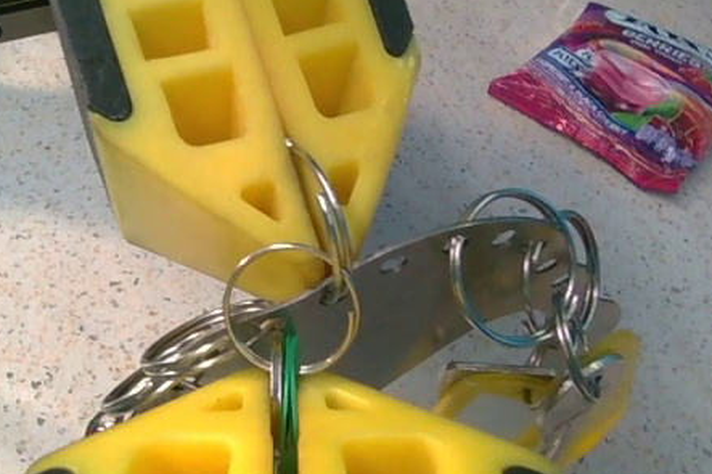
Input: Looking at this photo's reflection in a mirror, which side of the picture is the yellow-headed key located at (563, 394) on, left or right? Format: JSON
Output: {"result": "left"}
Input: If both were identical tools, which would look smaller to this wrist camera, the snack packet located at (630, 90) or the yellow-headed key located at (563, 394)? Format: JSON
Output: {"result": "the snack packet"}
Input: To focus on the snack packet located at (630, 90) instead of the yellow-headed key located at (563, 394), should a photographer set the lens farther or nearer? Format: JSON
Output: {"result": "farther"}
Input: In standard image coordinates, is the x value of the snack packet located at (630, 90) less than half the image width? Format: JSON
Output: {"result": "no"}
